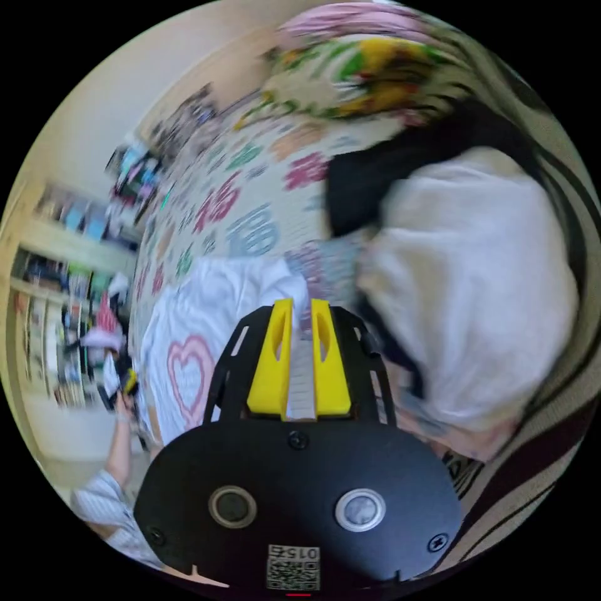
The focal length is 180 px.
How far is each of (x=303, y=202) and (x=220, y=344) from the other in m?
0.333

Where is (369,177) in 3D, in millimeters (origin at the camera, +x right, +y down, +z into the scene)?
(102, -192, 213)

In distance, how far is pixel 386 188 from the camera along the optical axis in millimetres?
194

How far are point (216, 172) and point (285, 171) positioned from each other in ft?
1.272

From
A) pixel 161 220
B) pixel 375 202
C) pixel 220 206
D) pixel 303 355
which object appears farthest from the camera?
pixel 161 220

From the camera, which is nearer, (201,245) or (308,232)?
(308,232)

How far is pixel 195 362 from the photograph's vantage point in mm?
370

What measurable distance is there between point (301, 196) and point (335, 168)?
88 mm

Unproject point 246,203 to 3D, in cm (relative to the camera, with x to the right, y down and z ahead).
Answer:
(-13.8, -25.2, 38.5)

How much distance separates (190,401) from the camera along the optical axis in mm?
361

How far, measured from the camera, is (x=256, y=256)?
333 millimetres

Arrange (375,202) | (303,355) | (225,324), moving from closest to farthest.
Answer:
(375,202) < (303,355) < (225,324)

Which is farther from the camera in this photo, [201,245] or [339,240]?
[201,245]

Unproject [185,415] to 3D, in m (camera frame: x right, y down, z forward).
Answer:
(-0.320, 0.302, 0.367)

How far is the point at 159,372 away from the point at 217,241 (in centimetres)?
47.9

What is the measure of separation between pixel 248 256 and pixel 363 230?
22.4 centimetres

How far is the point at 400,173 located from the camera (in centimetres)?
18.6

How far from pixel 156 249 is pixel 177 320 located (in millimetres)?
521

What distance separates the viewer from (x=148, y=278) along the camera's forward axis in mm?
642

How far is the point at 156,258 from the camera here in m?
0.639

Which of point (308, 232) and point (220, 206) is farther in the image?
point (220, 206)

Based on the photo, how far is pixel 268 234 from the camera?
0.331 m

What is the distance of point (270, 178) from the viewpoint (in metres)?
0.372
